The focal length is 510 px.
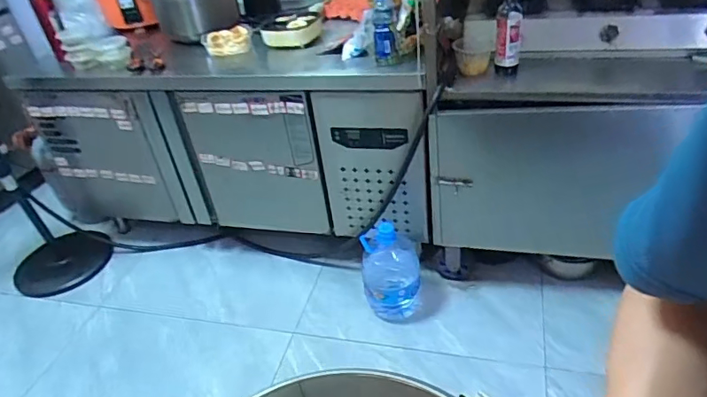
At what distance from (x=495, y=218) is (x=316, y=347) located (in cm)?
69.4

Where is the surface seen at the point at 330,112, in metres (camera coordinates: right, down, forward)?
(-0.070, -0.256, 1.531)

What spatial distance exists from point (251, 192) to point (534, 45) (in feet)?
3.409

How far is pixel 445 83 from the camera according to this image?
1.390 metres

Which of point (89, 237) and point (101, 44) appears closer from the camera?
point (101, 44)

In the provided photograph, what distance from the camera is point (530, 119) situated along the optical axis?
131.1 centimetres

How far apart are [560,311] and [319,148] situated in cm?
91.8

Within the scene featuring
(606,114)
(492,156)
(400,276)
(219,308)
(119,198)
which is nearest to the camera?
(606,114)

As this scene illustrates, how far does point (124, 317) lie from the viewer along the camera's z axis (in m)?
1.861

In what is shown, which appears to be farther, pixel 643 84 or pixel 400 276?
pixel 400 276

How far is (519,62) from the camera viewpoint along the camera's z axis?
142.2cm

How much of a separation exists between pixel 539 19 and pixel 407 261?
2.662ft

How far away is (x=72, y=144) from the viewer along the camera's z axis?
1.896m

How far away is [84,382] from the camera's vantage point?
5.525ft

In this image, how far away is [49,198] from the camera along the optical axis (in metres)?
2.371

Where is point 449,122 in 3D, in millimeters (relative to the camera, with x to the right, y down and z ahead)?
(257, -203, 1369)

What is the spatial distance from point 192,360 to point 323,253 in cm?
58.1

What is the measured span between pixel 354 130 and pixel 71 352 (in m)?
1.257

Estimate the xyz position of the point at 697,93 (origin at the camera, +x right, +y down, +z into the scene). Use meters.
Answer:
(0.813, -0.248, 1.209)

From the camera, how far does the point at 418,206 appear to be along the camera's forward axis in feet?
5.558

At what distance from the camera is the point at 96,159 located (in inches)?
75.43

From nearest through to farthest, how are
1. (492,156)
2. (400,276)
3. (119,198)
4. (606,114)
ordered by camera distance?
(606,114)
(492,156)
(400,276)
(119,198)

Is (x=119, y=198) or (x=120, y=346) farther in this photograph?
(x=119, y=198)
